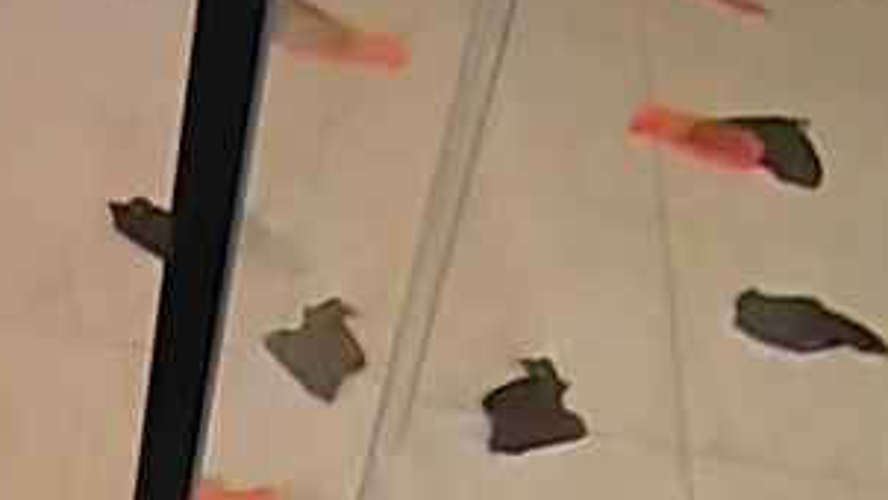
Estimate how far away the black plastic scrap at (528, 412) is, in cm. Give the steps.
Edge pixels: (488, 446), (586, 424)
Actual span ≈ 6.8 cm
Span in pixels = √((586 - 488)² + (446 - 424)²) = 100 px
Focal length ≈ 1750 px
Distance = focal length · actual span / span in pixels = 1750 · 6.8 / 100 = 119.0 cm
